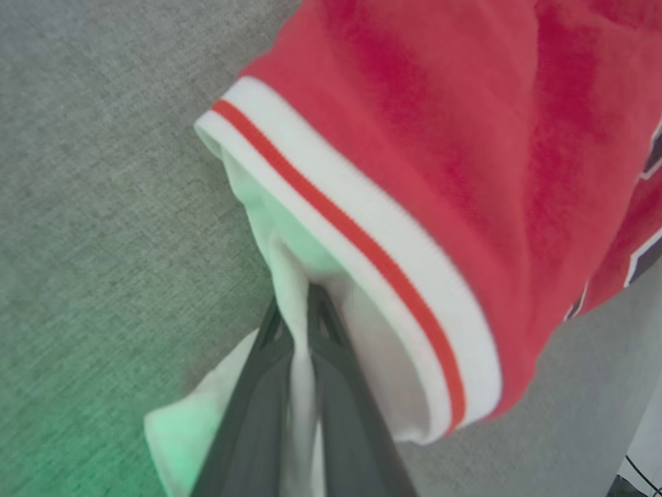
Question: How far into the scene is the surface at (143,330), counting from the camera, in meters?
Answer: Roughly 0.092 m

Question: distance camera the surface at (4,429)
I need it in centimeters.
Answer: Roughly 7.6 cm

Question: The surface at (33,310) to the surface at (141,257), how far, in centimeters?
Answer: Roughly 2.9 cm

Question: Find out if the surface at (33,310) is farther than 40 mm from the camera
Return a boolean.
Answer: True

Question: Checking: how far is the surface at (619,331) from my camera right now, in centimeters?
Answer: Roughly 21.9 cm

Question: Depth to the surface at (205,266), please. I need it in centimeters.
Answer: Roughly 10.2 cm

